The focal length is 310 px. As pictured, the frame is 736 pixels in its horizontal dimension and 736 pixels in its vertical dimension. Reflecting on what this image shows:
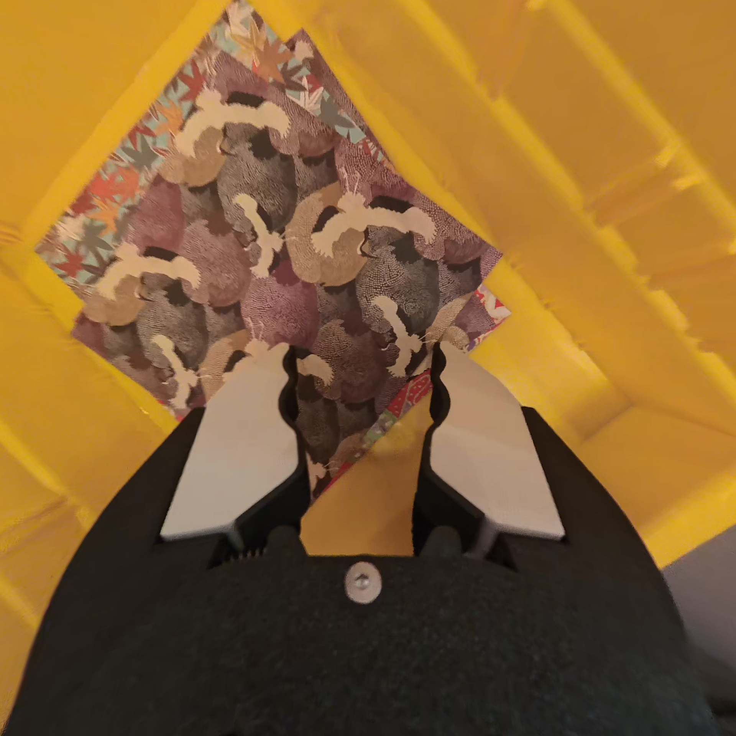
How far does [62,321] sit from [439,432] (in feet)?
0.645

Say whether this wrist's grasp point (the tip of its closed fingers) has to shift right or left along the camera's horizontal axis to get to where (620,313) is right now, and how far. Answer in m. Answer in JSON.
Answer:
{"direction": "right", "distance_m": 0.085}

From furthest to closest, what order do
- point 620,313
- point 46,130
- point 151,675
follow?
point 46,130
point 620,313
point 151,675

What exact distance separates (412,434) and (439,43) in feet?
0.457

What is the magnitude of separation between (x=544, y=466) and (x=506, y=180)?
0.089 meters

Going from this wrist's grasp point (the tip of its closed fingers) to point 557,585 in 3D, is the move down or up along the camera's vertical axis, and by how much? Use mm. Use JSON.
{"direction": "down", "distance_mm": 46}

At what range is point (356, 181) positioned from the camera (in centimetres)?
13.7

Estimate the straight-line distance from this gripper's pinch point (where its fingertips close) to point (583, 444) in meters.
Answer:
0.112

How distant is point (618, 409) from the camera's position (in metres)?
0.140

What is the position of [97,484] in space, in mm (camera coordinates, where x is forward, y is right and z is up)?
(125, -110, -47)

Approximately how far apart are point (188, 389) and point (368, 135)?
0.147 meters

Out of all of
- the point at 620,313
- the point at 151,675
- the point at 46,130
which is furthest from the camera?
the point at 46,130

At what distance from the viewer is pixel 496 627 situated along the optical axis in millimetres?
44

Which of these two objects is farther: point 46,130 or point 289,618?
point 46,130

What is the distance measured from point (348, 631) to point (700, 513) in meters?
0.116

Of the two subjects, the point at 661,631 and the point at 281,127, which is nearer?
the point at 661,631

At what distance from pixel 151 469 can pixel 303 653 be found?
53 millimetres

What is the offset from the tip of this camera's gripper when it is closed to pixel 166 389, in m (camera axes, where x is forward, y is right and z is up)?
(0.015, -0.102, -0.021)

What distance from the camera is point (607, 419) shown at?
14.2 centimetres

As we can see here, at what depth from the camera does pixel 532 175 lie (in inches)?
3.61

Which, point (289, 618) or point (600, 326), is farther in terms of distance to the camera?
point (600, 326)

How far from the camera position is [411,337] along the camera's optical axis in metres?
0.144

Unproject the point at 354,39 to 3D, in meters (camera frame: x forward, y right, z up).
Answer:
(0.114, -0.005, 0.121)

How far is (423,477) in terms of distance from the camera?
0.238 ft

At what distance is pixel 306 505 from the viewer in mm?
77

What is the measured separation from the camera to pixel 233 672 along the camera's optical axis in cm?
4.0
